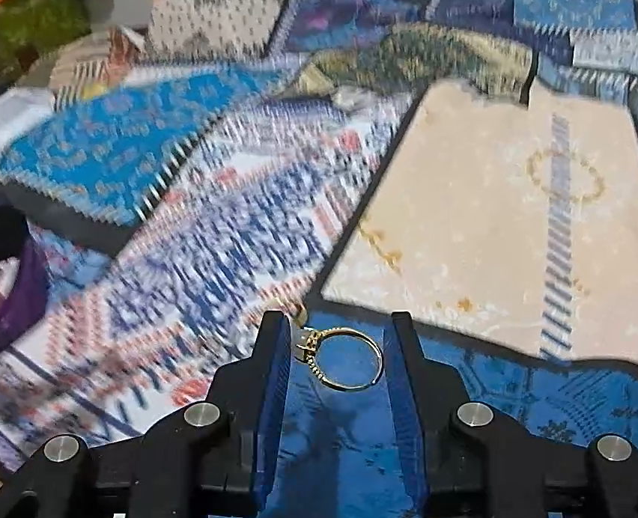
Operator: Is the spot at (466, 58) more in the foreground than the spot at (454, 212)? Write 1 for yes and 0 for no.
Robot: 0
Operator: Please report the distance between the lens and the spot at (65, 233).
Robot: The spot at (65, 233) sits about 0.307 m away.
Operator: Along the viewing direction, how far away is the spot at (293, 46)?
Robot: It's 0.572 m away.
Operator: Is the spot at (550, 229) less than 0.14 m away from where the picture was taken? Write 1 for yes and 0 for no.
Robot: 0
Operator: Where along the depth axis is the spot at (293, 473), counting from the camera?
Robot: Estimated at 0.133 m.
Operator: For this image, determine the depth of the spot at (403, 293).
Robot: About 0.189 m from the camera.
